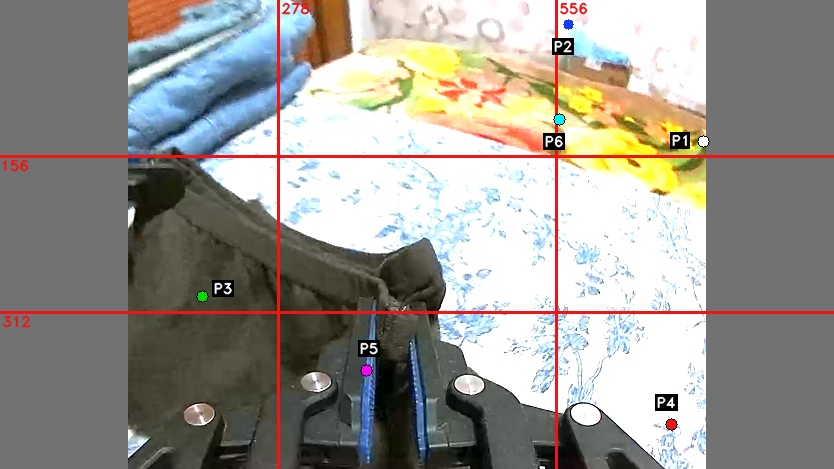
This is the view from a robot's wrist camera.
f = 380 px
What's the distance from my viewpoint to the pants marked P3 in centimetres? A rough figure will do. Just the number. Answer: 16
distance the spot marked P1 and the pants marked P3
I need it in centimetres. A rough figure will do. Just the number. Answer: 129
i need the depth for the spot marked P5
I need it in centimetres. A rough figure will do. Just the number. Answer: 8
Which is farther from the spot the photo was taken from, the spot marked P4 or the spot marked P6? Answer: spot marked P6
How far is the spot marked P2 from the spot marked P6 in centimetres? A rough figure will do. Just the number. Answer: 104
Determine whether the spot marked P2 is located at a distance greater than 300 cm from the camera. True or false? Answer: False
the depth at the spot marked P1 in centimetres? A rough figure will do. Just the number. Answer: 91
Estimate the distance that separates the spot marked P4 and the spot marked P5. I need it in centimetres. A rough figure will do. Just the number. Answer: 17
